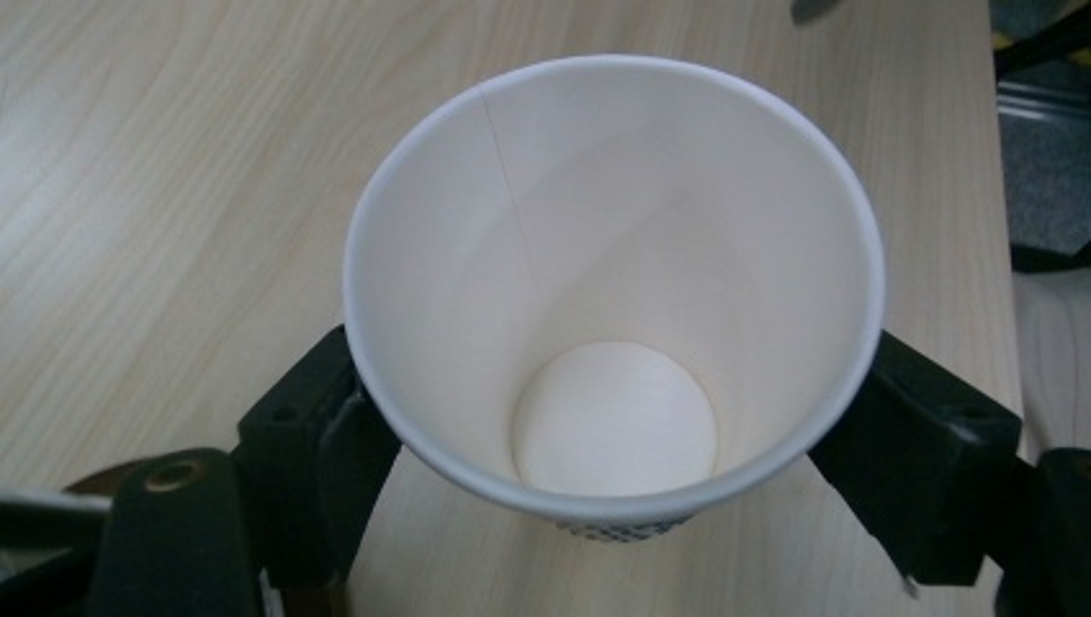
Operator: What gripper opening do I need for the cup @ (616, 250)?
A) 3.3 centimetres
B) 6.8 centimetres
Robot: B
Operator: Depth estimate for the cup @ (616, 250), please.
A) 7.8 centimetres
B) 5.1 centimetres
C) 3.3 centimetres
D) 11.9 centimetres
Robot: D
